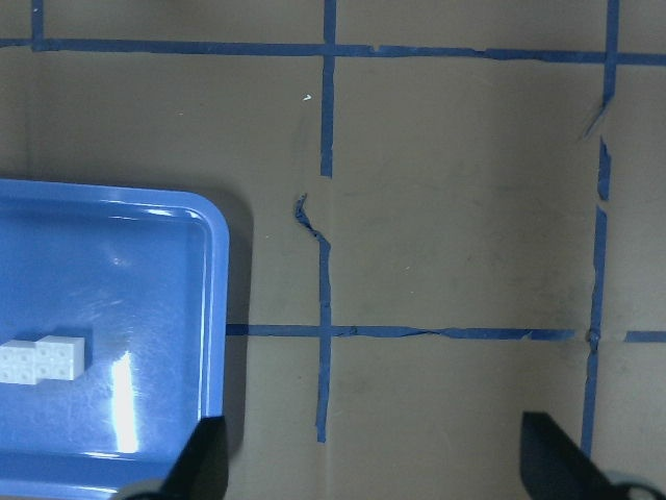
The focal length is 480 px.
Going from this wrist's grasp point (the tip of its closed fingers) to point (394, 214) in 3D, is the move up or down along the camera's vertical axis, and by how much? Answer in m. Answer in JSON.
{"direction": "up", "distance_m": 0.088}

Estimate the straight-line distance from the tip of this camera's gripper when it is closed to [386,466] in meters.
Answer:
0.31

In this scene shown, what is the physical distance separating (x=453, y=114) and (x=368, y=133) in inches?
2.88

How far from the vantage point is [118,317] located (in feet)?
1.38

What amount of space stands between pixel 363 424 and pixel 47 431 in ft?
0.93

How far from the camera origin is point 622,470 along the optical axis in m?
0.44

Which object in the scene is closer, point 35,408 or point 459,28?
point 459,28

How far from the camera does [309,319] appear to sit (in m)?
0.42

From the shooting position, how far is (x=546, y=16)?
40.1 centimetres

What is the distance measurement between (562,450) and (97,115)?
418 millimetres

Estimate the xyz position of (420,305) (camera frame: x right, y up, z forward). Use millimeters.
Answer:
(72, -52, 422)

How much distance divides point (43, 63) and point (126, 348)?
0.25 m

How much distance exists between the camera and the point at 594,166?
413mm

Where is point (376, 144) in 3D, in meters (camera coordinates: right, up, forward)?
(0.031, 0.087, 0.409)

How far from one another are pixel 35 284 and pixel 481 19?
0.44 m

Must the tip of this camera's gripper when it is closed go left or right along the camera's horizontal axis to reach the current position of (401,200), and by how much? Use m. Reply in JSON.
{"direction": "right", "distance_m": 0.042}

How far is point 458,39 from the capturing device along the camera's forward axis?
402 mm

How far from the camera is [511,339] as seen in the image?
42.6 centimetres

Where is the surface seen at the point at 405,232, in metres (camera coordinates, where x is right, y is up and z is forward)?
(0.057, 0.012, 0.416)

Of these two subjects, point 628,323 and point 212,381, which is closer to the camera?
point 212,381

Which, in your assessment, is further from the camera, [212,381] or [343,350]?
[343,350]

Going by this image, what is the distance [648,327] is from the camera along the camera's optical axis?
42.7 centimetres

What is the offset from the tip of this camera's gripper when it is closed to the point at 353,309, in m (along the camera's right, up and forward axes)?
(0.002, 0.005, 0.262)

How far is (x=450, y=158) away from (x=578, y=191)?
0.376ft

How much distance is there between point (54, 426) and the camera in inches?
16.87
